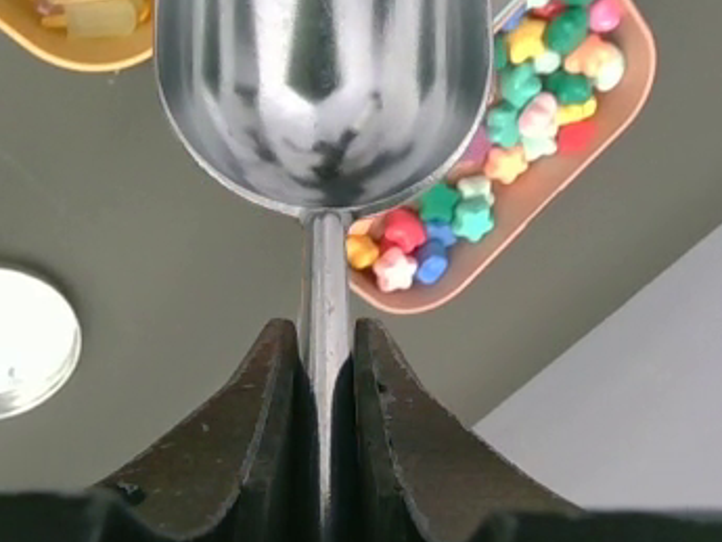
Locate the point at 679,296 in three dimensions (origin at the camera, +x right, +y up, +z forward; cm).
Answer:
(22.5, -1.7, 58.2)

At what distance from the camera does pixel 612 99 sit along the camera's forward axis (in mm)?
419

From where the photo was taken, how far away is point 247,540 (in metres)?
0.065

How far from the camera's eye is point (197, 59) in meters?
0.119

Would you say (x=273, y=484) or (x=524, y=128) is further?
(x=524, y=128)

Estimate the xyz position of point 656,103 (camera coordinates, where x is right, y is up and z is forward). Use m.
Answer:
(0.173, 0.098, 0.475)

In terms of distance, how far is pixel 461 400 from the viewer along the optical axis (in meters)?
0.551

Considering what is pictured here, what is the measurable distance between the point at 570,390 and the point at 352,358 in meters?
0.499

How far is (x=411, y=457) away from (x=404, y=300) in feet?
1.138

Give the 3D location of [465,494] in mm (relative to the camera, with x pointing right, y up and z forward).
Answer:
(10, -21, 77)

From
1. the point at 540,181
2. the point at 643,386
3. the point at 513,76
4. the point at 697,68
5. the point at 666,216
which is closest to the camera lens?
the point at 513,76

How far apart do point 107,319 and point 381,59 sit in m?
0.330

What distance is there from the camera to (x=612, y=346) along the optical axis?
585 mm

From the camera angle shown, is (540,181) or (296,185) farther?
(540,181)

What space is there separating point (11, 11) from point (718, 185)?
1.431 ft

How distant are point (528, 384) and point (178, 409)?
0.242 m

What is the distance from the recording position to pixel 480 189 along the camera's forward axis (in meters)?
0.434

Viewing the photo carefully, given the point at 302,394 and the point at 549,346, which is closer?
the point at 302,394

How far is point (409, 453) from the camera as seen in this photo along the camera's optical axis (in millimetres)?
88

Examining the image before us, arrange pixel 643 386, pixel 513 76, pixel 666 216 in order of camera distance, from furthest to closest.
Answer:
1. pixel 643 386
2. pixel 666 216
3. pixel 513 76

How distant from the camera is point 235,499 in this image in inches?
2.89

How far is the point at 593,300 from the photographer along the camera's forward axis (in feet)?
1.798

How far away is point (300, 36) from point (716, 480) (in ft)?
1.607
